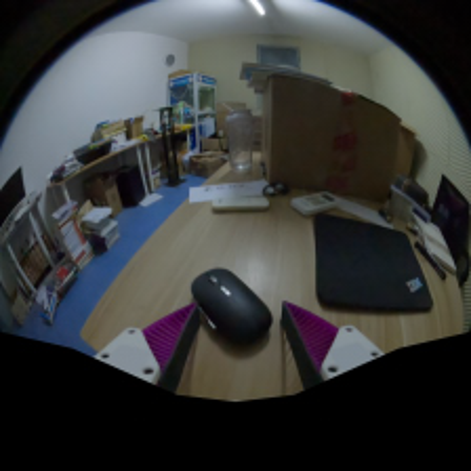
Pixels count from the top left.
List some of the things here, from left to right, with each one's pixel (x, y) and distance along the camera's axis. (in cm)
- large cardboard box: [101, 190], 154.3 cm
- large cardboard box: [133, 125], 178.2 cm
- metal shelving unit: [192, 95], 251.1 cm
- large cardboard box: [202, 165], 251.9 cm
- large cardboard box: [207, 144], 286.2 cm
- large cardboard box: [221, 108], 270.3 cm
- black computer mouse: [226, 301], 17.8 cm
- clear plastic bottle: [240, 131], 48.7 cm
- white rectangular device: [244, 202], 38.0 cm
- white paper sheet: [255, 188], 47.5 cm
- large cardboard box: [316, 135], 37.6 cm
- white rectangular device: [318, 202], 37.7 cm
- black laptop: [364, 265], 23.5 cm
- white paper sheet: [369, 215], 37.9 cm

